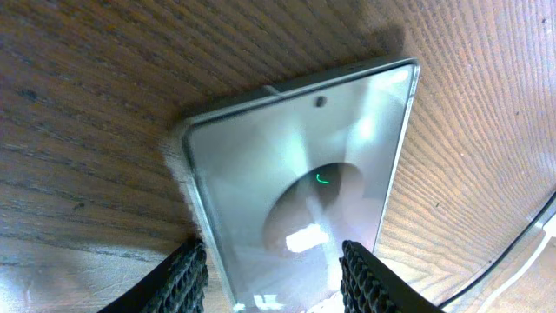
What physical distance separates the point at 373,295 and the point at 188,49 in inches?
3.03

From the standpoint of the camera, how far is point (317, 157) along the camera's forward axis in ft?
0.29

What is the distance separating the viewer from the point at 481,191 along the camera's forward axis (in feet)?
0.74

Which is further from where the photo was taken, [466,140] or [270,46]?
[466,140]

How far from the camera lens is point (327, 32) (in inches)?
3.14

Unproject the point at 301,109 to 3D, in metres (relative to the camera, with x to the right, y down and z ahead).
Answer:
(0.006, -0.013, 0.075)

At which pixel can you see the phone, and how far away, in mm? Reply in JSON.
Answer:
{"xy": [295, 156], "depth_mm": 83}

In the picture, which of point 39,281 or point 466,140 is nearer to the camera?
point 39,281

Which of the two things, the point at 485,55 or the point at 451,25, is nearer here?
the point at 451,25

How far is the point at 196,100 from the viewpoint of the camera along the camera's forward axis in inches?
2.77

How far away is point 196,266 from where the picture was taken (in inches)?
3.66

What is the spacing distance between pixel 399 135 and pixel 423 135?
0.139ft

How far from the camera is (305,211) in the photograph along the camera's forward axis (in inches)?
3.96

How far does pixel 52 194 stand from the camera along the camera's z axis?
6.4 cm

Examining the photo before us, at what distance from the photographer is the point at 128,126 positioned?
6.5cm

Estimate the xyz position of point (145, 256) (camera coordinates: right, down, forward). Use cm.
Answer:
(-4.2, 3.1, 8.7)

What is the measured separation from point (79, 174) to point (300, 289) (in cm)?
10.9
